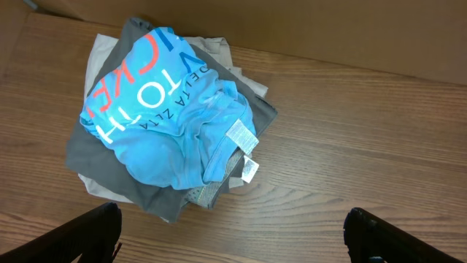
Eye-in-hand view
What lateral offset separates the blue fabric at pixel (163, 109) from the gripper's fingertips in mm?
My estimate is 100 millimeters left.
L/R offset to the white garment at pixel (214, 46) from the tips in mm?
It's 37 millimeters left.
In the gripper frame, how far must I translate up or down so I'm aligned with the white garment at pixel (214, 46) in mm?
Move 20 millimeters up.
What depth would a depth sensor at the camera report for the grey garment at pixel (91, 160) in mm?
Roughly 332 millimeters.
How far does the hand need to go straight ahead to be even with the blue fabric in mm?
241 millimeters forward.
